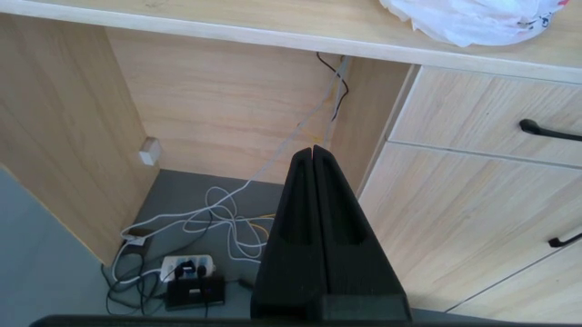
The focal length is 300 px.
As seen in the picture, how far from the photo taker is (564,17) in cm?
41.6

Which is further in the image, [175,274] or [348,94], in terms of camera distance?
[175,274]

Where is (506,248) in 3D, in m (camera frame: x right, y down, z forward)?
(0.467, 0.172, 0.657)

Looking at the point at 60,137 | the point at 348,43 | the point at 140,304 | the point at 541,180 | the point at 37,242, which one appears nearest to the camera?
the point at 348,43

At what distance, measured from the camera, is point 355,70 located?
785 mm

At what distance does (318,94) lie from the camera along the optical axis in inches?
38.27

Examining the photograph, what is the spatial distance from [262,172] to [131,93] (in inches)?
22.72

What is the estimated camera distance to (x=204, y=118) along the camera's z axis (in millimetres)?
1111

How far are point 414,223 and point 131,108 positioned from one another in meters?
1.004

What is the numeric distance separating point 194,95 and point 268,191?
0.519 metres

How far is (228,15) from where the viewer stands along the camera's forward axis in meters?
0.369

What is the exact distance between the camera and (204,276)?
1.060 metres

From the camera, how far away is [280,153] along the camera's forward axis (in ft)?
3.939

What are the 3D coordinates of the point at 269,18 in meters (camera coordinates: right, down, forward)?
(-0.029, -0.187, 0.372)

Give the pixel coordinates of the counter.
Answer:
(273,27)

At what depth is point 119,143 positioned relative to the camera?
3.410ft

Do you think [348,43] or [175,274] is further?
[175,274]

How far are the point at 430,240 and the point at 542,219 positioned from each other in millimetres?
199
